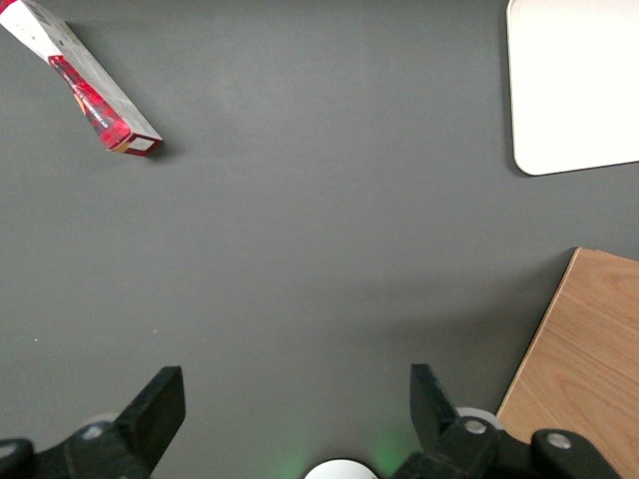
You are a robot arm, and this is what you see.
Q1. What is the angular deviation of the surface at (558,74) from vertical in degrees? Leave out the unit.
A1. 90

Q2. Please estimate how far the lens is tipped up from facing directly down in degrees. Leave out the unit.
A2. 10

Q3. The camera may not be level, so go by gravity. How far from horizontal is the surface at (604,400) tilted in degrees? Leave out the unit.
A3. 86

